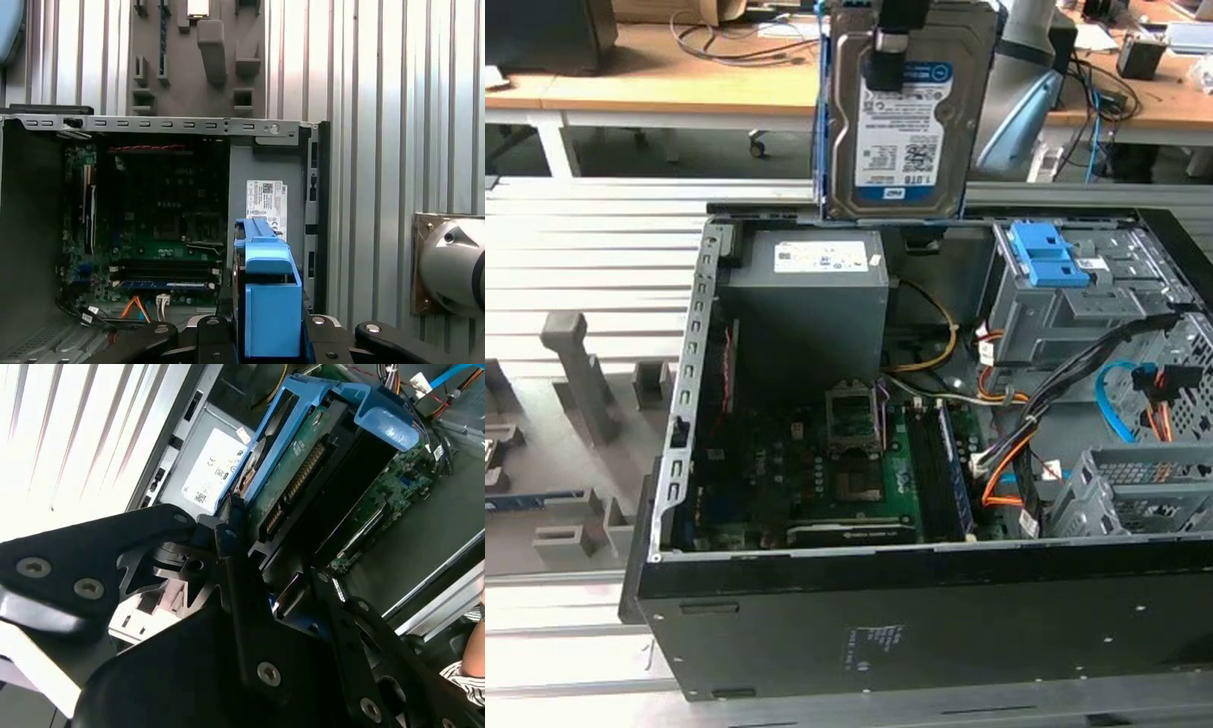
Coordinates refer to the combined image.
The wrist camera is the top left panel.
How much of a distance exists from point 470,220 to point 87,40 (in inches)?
26.01

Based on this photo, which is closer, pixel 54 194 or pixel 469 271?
pixel 469 271

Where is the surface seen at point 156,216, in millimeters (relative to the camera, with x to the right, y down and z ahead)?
(-127, 47, 453)

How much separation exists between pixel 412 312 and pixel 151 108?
0.52 m

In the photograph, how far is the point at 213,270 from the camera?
43.8cm

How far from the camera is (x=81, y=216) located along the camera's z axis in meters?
0.45

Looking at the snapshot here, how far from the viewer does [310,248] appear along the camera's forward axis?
0.31 m

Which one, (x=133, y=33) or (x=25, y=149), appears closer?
(x=25, y=149)

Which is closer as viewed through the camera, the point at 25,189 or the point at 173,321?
the point at 25,189

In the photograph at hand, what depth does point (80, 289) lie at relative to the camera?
1.456 ft

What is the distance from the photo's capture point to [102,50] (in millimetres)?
474

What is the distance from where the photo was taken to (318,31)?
0.48 meters

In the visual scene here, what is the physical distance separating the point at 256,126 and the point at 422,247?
35.3cm

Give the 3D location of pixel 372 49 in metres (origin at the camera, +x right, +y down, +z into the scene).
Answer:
(0.215, -0.221, 0.484)

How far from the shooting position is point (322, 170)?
0.31 m

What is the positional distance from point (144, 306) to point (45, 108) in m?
0.28

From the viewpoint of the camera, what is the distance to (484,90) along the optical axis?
48.5 cm
